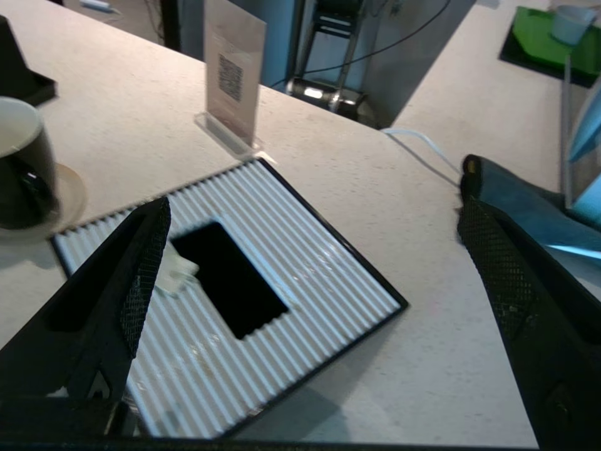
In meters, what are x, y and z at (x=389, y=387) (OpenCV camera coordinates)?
(0.072, 0.133, 0.332)

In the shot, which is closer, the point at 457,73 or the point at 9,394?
the point at 9,394

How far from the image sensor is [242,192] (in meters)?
0.244

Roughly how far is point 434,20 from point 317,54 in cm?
42.1

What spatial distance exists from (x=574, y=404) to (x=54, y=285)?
0.384 m

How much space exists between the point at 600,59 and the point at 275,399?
36.44 inches

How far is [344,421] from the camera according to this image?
309mm

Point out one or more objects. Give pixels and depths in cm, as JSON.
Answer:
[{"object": "small white tag", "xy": [173, 276], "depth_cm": 19.6}]

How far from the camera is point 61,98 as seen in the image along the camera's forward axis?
1.726 ft

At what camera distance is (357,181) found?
0.495 m

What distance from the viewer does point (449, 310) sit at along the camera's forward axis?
0.391 metres

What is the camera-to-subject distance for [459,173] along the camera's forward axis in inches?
21.15

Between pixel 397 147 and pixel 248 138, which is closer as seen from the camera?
pixel 248 138

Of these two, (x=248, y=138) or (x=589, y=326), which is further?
(x=248, y=138)

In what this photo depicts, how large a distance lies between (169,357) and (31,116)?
0.303 metres

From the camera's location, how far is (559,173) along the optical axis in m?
0.574

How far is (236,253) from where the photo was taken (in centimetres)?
21.4

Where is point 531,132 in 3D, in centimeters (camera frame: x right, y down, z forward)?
(35.8, -14.5, 63.4)
